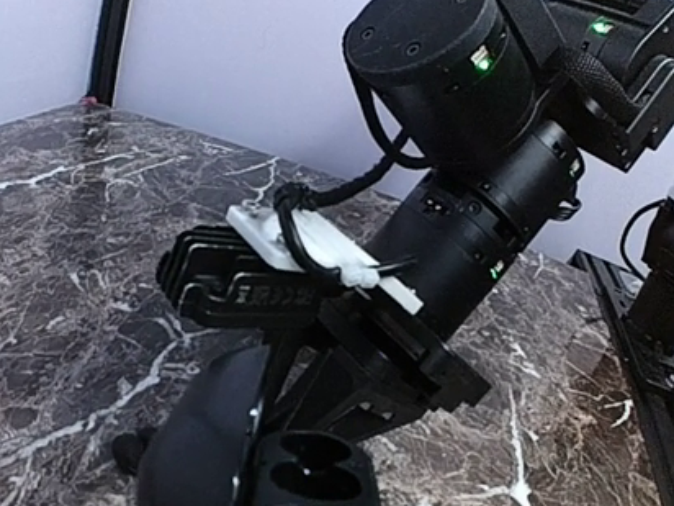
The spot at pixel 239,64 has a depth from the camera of 0.73 m.
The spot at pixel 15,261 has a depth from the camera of 0.34 m.
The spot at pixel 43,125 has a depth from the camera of 0.59 m.
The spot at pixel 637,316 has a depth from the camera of 0.50 m.
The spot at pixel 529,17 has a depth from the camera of 0.19 m.
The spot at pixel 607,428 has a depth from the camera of 0.37 m.
